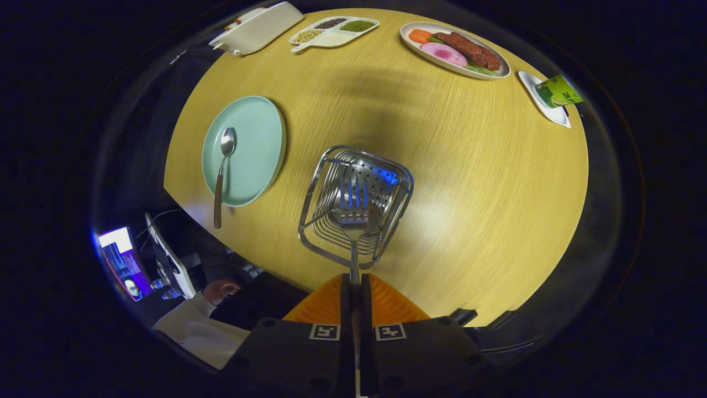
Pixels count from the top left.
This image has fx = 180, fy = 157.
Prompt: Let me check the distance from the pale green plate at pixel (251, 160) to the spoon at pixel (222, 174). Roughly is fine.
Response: The distance is about 73 millimetres.

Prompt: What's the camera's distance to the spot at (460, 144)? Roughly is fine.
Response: About 196 millimetres from the camera.

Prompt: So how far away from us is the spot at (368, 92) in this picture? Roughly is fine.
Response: About 203 millimetres from the camera.

